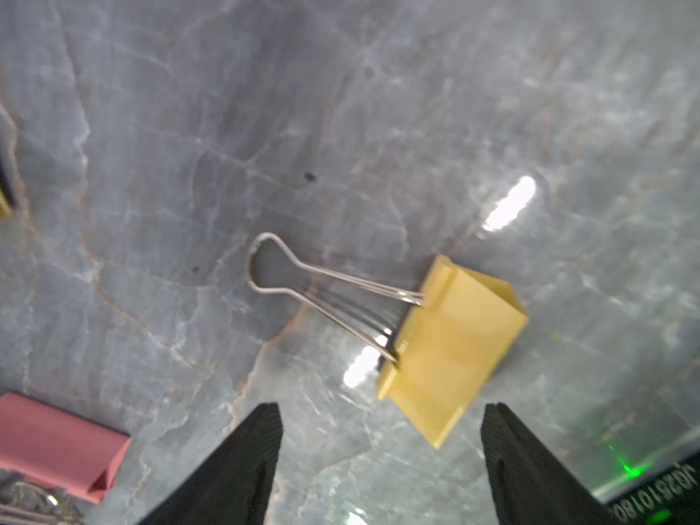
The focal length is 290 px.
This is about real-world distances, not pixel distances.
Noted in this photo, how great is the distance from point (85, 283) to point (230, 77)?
0.085 m

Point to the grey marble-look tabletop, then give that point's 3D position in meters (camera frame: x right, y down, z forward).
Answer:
(184, 136), at (-0.046, -0.033, 0.088)

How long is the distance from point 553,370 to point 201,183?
13.0 cm

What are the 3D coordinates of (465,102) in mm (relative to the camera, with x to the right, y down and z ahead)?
(30, -39, 74)

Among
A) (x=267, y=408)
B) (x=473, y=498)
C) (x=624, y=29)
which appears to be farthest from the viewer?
(x=473, y=498)

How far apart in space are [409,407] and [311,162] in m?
0.081

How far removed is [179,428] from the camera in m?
0.132

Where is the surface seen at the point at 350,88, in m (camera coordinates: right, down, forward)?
(0.000, -0.043, 0.077)

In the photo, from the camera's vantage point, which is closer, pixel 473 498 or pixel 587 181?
pixel 587 181

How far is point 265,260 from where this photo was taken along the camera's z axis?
9.9 cm

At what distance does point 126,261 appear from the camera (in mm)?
106

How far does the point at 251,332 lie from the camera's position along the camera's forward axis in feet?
0.360

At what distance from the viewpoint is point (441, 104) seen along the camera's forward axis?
0.075 meters

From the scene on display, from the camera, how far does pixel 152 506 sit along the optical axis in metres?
0.155

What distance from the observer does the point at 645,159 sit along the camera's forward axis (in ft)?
0.234

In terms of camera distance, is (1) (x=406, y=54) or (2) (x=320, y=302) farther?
(2) (x=320, y=302)

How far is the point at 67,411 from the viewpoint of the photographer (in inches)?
5.37

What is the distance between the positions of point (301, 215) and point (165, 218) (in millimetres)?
43
